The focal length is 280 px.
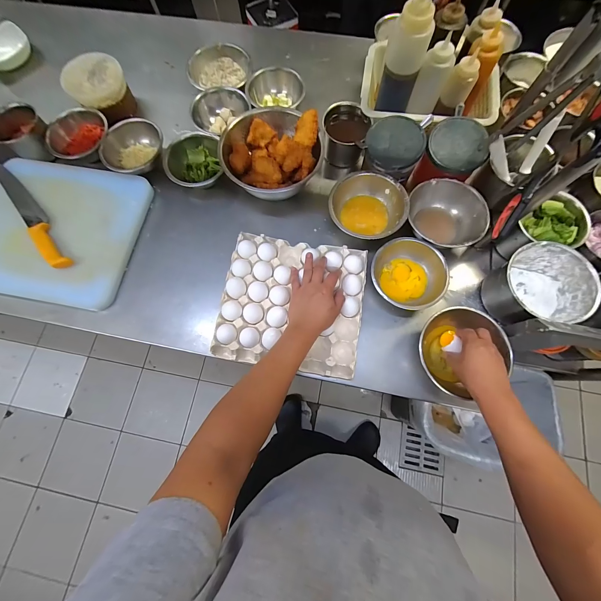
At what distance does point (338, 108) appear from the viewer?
0.67 meters

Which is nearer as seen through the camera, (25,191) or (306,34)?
(25,191)

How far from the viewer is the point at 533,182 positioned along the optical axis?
1.430 feet

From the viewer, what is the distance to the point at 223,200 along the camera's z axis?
2.425ft

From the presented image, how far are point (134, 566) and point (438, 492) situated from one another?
1.47 meters

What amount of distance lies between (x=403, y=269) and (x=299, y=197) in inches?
12.75

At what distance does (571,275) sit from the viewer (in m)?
0.55

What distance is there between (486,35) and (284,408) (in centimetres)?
137.0

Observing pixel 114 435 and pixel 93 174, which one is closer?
pixel 93 174

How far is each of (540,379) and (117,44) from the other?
82.05 inches

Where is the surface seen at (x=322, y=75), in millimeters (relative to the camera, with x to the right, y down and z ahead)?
(65, -667, 824)

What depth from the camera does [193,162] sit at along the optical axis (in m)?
0.71

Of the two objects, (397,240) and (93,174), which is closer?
(397,240)

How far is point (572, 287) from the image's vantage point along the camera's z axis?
1.794 ft

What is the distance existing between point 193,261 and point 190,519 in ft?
1.78

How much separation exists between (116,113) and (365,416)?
146.0cm

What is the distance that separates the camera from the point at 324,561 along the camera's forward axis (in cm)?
22.7

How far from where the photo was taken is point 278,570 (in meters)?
0.21

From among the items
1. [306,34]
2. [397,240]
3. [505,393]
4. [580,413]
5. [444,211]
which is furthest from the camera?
[580,413]

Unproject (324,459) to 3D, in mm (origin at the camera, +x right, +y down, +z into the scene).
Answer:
(36, 241, 420)

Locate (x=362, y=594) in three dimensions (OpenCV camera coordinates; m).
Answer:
(0.046, 0.217, 0.205)

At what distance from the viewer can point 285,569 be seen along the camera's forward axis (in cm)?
21.6

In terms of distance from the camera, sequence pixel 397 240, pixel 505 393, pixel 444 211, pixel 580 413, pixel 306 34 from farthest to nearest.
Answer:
pixel 580 413
pixel 306 34
pixel 444 211
pixel 397 240
pixel 505 393
